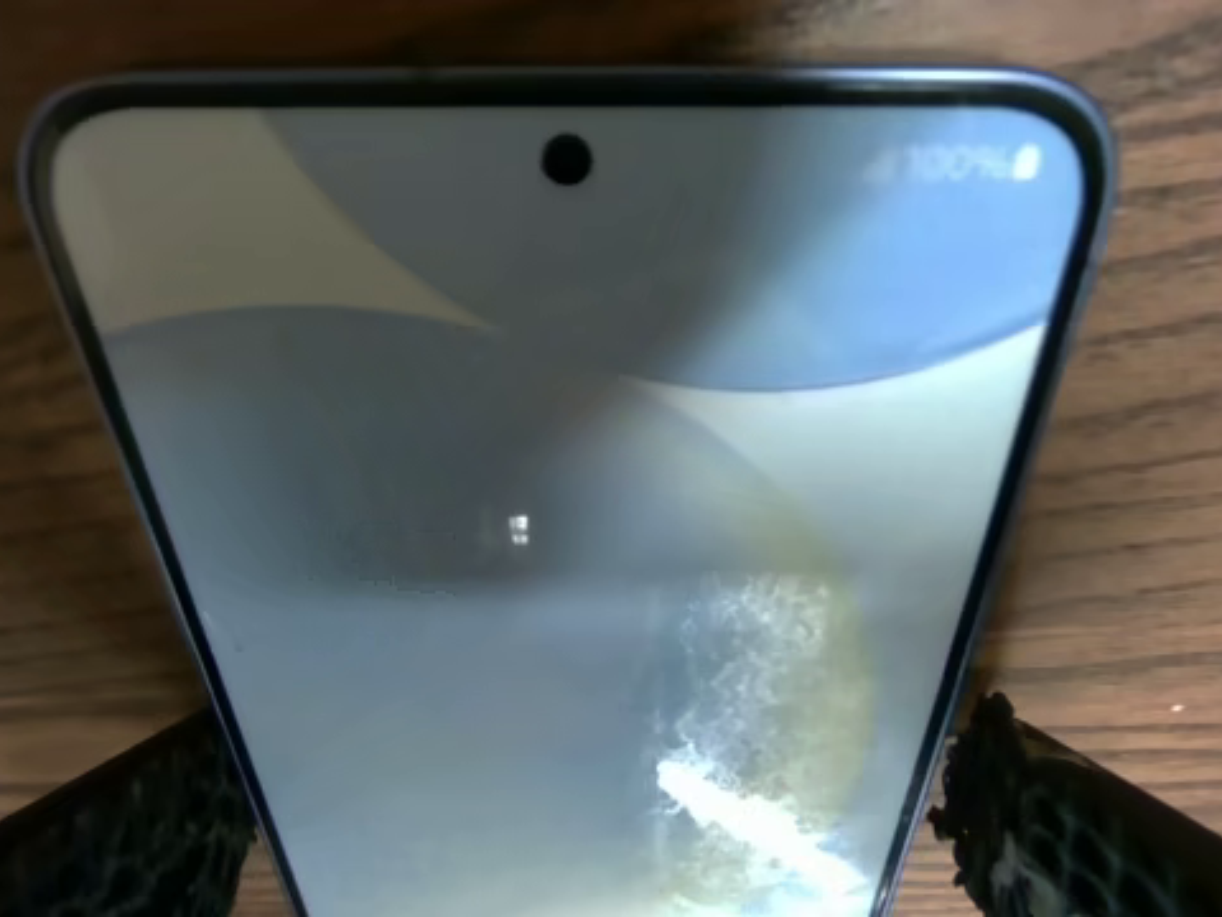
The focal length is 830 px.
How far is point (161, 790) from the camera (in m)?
0.08
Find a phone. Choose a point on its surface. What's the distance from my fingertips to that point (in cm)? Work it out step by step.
Where the fingertips would meet: at (612, 753), depth ~ 9.5 cm
Phone: at (576, 345), depth ~ 6.6 cm
Ahead = object depth - fingertip depth = 6.6 - 9.5 = -2.9 cm
Right of the fingertips ~ -0.3 cm
Down from the fingertips ~ -4.3 cm
Straight-line distance = sqrt(ahead**2 + right**2 + down**2) = sqrt((-2.9)**2 + (-0.3)**2 + (-4.3)**2) = 5.2 cm
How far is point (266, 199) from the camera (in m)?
0.06
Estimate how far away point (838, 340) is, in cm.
6.6
